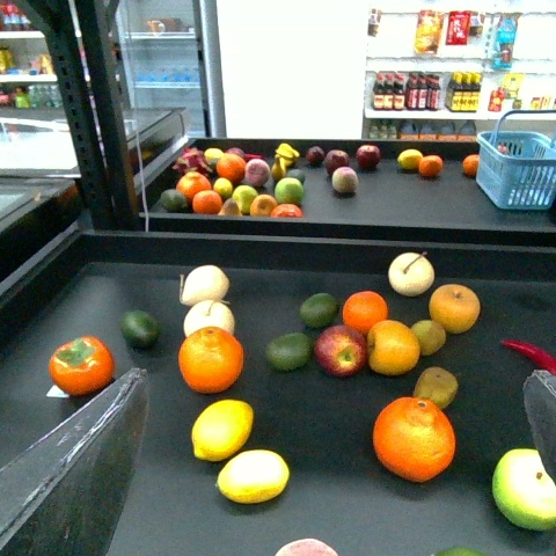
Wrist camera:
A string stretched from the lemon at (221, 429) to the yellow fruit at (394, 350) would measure 28.6 cm.
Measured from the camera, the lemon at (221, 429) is 59.5 cm away.
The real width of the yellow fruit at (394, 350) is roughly 8.0 cm.
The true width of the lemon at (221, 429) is 7.6 cm.
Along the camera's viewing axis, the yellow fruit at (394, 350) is 71.1 cm out.
